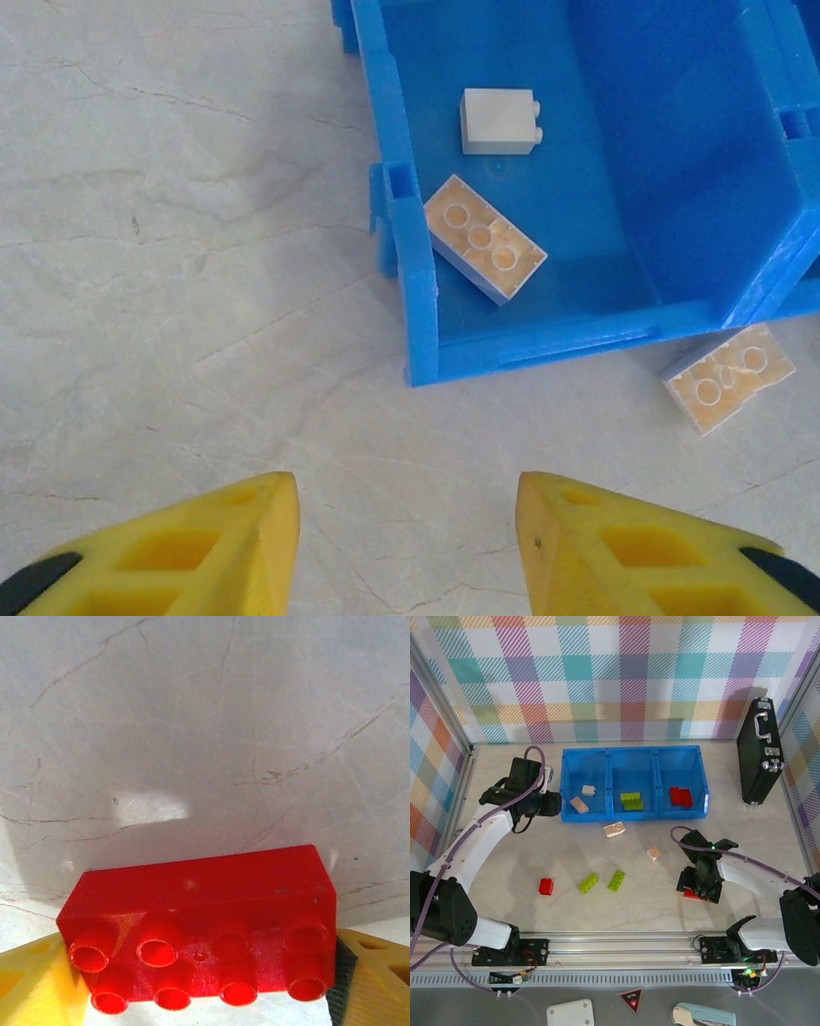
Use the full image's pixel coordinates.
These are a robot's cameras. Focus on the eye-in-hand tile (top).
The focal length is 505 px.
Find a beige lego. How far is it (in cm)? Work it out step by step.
Position in the image: (728, 376)
Opposite edges: (707, 344), (747, 401)
Span in the image = √((747 - 707)² + (401 - 344)²) = 70 px
Actual span ≈ 3.4 cm
Depth = focal length · actual span / span in the image = 505 · 3.4 / 70 = 24.5 cm
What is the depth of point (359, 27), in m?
0.176
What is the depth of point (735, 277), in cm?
20.7
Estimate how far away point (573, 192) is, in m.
0.286
